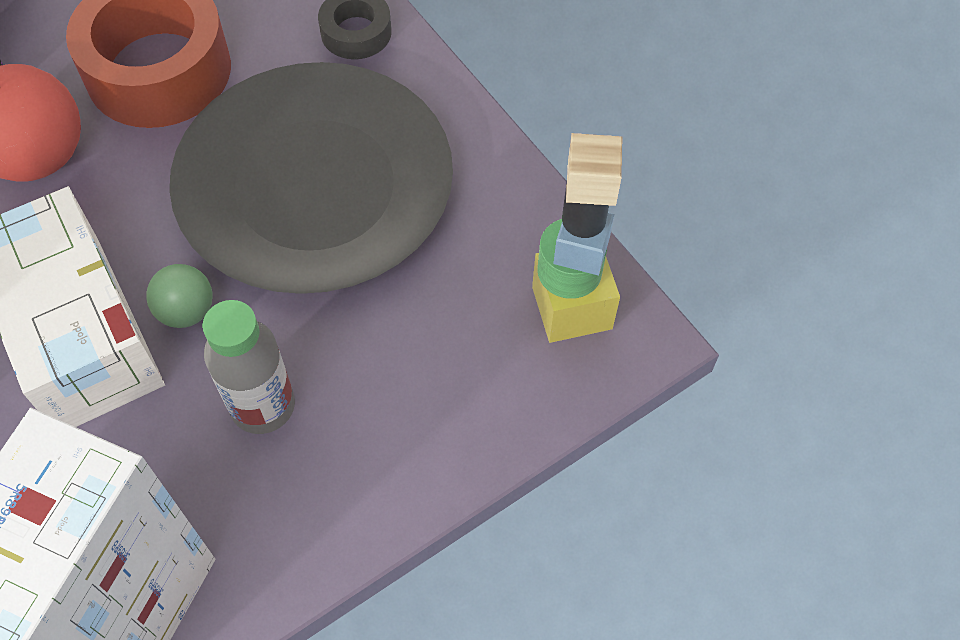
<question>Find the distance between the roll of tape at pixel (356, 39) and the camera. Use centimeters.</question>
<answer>85.5 centimetres</answer>
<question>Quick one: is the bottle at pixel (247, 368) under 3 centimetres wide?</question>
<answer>no</answer>
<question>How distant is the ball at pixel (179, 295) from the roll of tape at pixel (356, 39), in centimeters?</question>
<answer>26.0 centimetres</answer>
